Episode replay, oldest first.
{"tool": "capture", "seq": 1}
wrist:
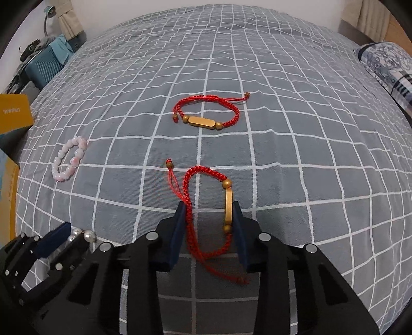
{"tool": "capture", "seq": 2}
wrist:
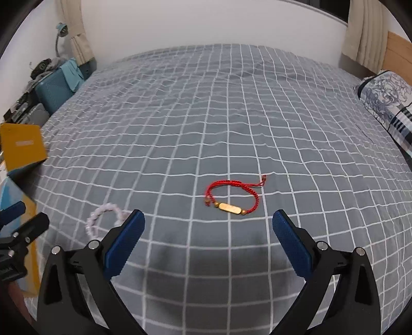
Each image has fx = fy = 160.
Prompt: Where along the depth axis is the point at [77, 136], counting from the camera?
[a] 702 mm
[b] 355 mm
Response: b

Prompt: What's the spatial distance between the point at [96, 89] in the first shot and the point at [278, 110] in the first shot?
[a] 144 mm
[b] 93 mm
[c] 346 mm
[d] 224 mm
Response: c

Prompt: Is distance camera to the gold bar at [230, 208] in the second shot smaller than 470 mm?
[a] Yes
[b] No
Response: a

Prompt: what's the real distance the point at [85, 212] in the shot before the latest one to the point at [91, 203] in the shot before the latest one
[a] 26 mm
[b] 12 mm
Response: b

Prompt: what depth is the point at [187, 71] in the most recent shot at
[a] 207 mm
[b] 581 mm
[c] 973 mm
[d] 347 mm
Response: b

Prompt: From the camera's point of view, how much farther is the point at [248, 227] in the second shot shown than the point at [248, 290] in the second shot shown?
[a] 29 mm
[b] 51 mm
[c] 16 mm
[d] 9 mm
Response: b

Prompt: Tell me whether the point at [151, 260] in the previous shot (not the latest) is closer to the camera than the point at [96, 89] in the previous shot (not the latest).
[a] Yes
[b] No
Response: a

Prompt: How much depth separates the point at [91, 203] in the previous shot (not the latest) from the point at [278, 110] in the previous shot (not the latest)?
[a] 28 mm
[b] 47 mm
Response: b

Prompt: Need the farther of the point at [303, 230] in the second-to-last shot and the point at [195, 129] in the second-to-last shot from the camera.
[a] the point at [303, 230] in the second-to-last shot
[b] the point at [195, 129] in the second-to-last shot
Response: b

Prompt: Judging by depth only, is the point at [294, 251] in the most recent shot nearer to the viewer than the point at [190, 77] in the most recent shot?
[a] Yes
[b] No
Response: a

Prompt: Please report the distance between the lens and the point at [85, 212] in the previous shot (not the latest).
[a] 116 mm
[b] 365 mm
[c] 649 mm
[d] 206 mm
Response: a

